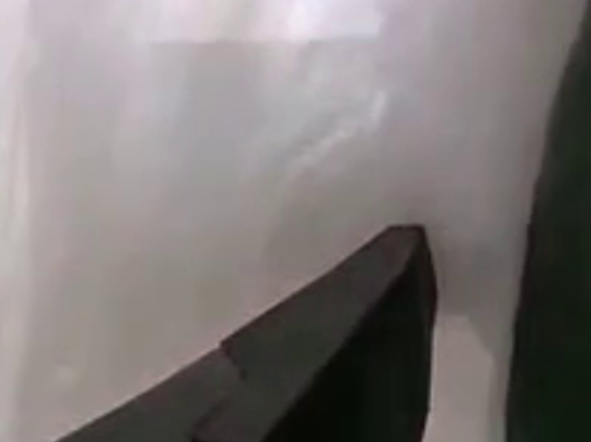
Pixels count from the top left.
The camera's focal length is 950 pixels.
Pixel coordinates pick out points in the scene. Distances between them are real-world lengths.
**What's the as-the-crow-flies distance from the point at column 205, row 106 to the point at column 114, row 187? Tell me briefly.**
~1.4 cm

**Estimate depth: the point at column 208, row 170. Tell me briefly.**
Maybe 10.8 cm.

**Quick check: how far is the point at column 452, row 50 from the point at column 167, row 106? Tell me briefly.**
Approximately 3.1 cm.

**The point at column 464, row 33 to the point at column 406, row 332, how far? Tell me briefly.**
It's about 3.2 cm.

